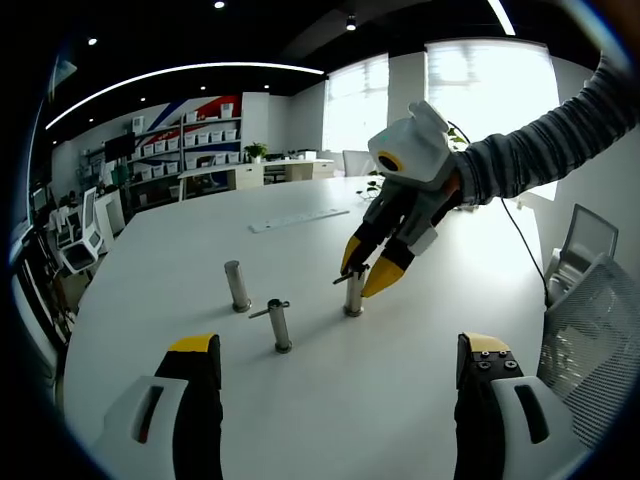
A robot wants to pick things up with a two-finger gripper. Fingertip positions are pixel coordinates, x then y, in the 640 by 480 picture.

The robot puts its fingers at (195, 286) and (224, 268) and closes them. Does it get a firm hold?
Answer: No

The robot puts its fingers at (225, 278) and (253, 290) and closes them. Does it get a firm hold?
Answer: Yes

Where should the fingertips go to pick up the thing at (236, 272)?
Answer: [[221, 288], [252, 281]]

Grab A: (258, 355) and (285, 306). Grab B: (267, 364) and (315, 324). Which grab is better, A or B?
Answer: A

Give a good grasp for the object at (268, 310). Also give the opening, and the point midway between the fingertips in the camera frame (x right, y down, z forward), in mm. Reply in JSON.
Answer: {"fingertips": [[235, 333], [311, 320]], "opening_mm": 76, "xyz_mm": [-58, 80, 186]}

